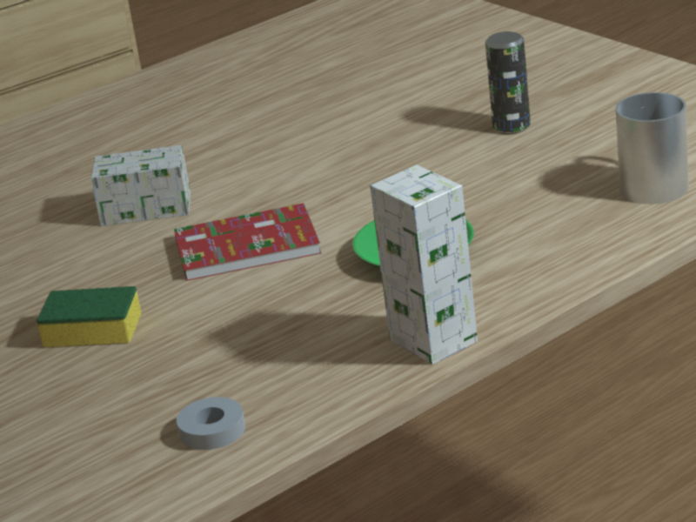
Q1. Is the mug at (652, 147) less than 5 metres away from where the picture was taken?
A1. Yes.

Q2. Is pixel (177, 97) set back farther from the camera than the sponge at (89, 317)?
A2. Yes.

Q3. Is pixel (510, 374) less than 1 metre from the camera?
A3. No.

Q4. Pick the nearer of pixel (120, 304) and pixel (304, 92).
A4. Pixel (120, 304).

Q5. Need depth of the book at (246, 241) from the camera. Answer in metres. Round it.
A5. 2.2 metres.

Q6. Compute the depth of pixel (50, 326) in camera coordinates. Answer in metres. Round it.
A6. 2.0 metres.

Q7. Say the depth of pixel (261, 252). Answer in metres. Round it.
A7. 2.2 metres.

